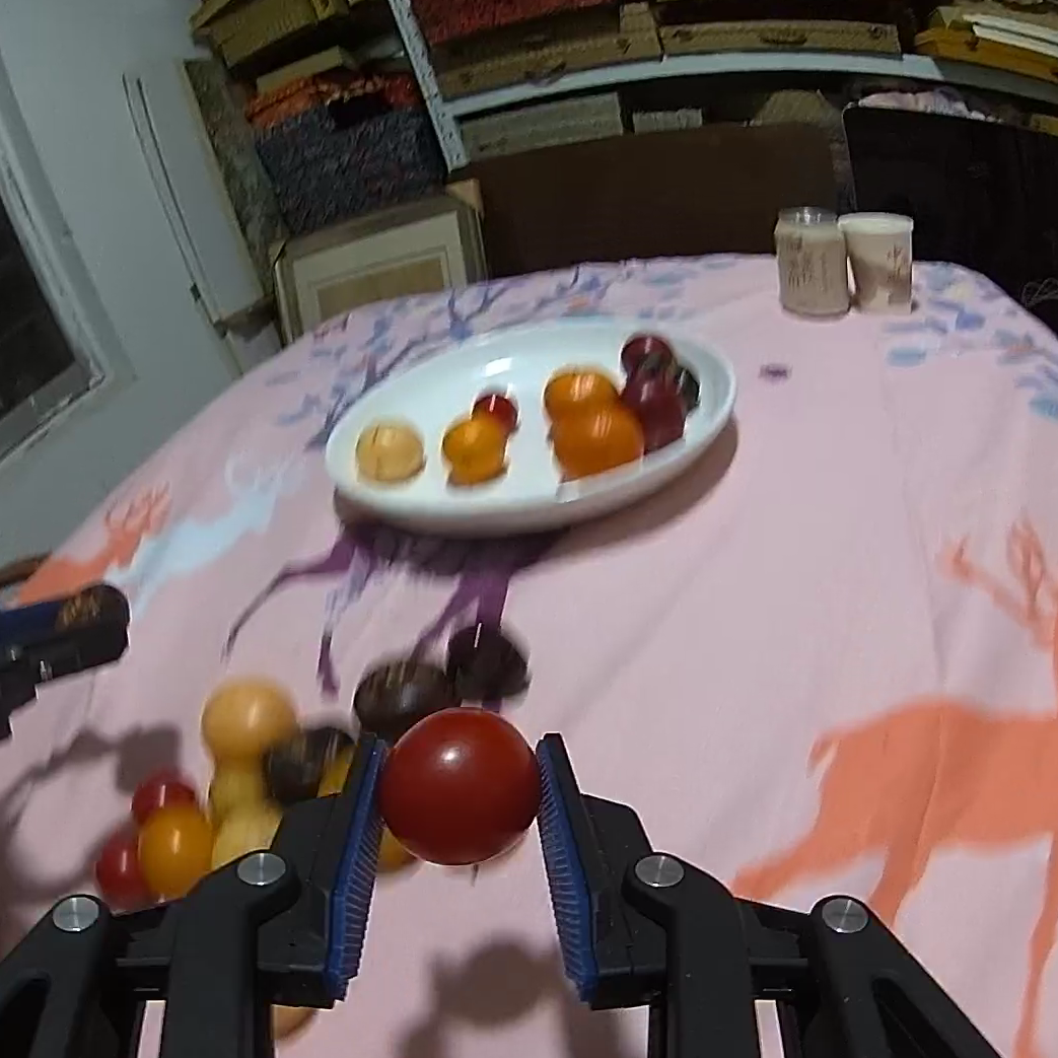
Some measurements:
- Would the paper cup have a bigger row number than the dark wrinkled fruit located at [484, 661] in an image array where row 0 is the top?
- no
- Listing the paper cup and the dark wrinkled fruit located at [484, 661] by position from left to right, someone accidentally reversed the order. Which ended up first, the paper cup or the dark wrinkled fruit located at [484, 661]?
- the paper cup
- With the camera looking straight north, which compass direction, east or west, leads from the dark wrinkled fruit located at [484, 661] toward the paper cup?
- east
